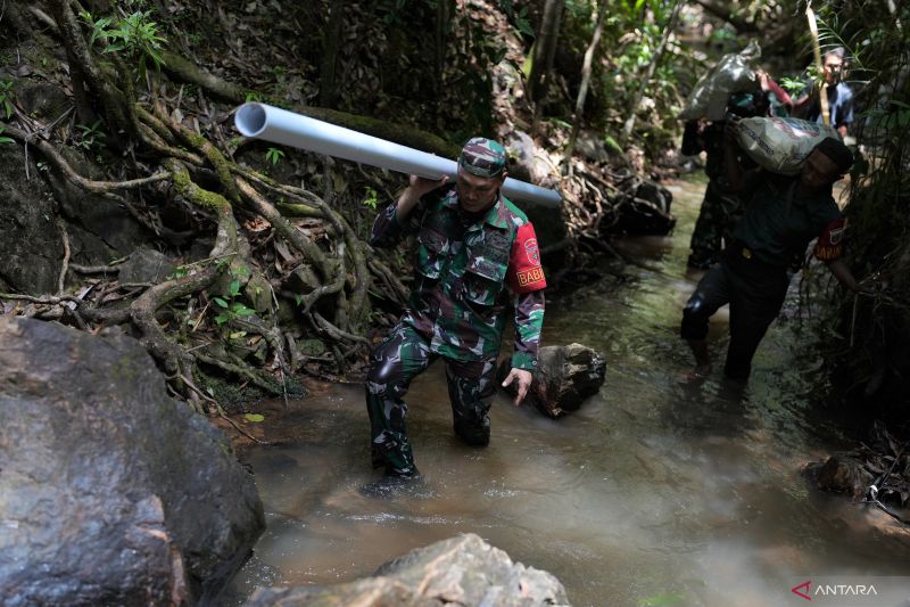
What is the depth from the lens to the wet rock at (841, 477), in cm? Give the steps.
Edges: (818, 469), (873, 483)
Real size parallel to the image plane ≈ 31.6 cm
Size in the image = √((873 - 818)² + (483 - 469)²) = 57 px
Focal length ≈ 760 px
Distance from the camera = focal length · real size / size in the image = 760 · 31.6 / 57 = 421.3 cm
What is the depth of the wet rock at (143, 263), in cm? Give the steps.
Edges: (120, 265), (175, 268)
Real size parallel to the image plane ≈ 32.6 cm
Size in the image = √((175 - 120)² + (268 - 265)²) = 55 px
Distance from the camera = focal length · real size / size in the image = 760 · 32.6 / 55 = 450.5 cm
